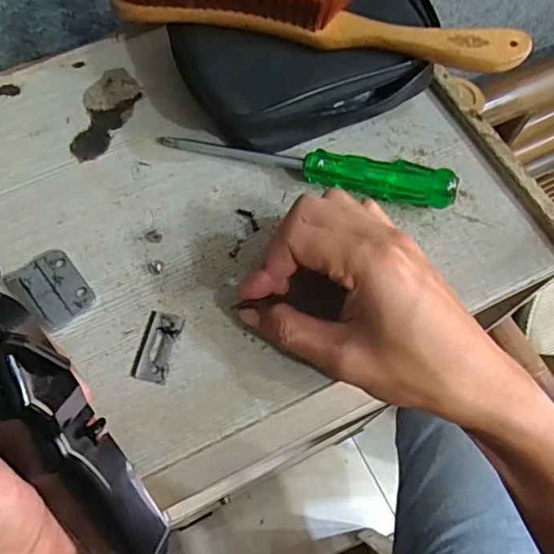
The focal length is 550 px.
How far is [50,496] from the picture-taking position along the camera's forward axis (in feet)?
0.815

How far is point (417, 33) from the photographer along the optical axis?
33.7cm

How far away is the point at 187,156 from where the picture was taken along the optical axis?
1.219ft

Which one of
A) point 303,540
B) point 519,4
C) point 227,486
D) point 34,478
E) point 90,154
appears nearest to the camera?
point 34,478

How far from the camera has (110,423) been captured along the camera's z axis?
311 millimetres

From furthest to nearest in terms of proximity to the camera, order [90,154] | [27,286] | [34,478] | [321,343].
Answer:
[90,154]
[27,286]
[321,343]
[34,478]

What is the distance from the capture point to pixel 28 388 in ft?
0.742

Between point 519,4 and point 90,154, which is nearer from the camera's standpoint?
point 90,154

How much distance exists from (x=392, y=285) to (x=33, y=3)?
0.340m

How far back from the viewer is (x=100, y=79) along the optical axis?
1.293 feet

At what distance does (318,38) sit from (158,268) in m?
0.175

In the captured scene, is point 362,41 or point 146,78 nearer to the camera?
point 362,41

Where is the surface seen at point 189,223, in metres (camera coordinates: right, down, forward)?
(-0.056, -0.035, 0.353)

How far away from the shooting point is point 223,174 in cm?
36.7

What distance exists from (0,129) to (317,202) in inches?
9.36

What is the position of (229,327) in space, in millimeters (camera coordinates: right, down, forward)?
(-28, 30, 328)

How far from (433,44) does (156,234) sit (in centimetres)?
20.8

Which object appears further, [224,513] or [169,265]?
[224,513]

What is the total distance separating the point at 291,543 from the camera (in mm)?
1098

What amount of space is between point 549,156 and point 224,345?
96.5 centimetres

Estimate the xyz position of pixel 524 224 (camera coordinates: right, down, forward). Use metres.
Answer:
(0.157, -0.033, 0.356)

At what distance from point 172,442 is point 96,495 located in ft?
0.203

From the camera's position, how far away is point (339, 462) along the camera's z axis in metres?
1.156
